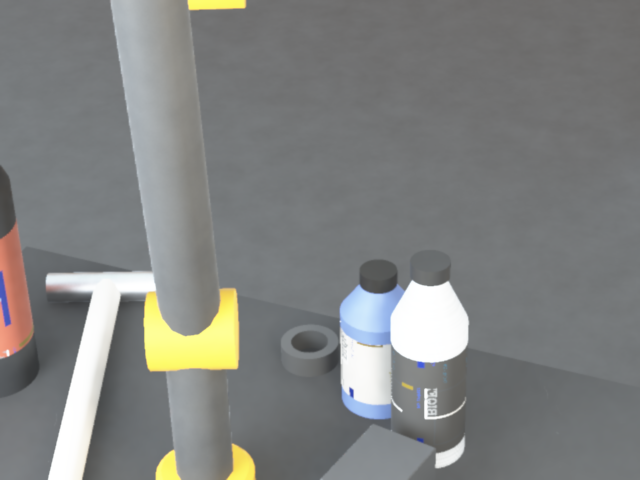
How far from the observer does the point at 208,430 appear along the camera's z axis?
1.093 meters

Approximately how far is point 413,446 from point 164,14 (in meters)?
0.432

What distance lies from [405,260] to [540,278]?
238mm

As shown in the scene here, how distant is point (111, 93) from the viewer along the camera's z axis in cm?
322.6

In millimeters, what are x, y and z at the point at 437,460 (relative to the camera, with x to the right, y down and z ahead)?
(92, 172, 1179)

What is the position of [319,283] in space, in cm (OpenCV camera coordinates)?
(-0.1, 7.5, 259.9)

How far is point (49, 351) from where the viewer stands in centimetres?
132.6

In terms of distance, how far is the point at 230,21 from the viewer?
3520 mm

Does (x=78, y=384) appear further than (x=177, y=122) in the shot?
Yes

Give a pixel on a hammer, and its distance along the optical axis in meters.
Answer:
(89, 354), 1.278 meters

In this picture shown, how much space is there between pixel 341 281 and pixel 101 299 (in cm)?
127.7

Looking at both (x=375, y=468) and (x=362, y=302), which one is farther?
(x=362, y=302)

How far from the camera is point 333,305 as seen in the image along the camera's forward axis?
8.343 feet

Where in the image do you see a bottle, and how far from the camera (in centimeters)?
(430,359), 112.6 centimeters

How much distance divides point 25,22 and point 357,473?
8.638 feet

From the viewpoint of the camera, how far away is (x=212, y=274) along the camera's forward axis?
3.323 ft

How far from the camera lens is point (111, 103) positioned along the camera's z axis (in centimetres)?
318.7

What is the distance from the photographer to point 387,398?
4.020ft

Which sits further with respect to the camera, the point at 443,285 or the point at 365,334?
the point at 365,334
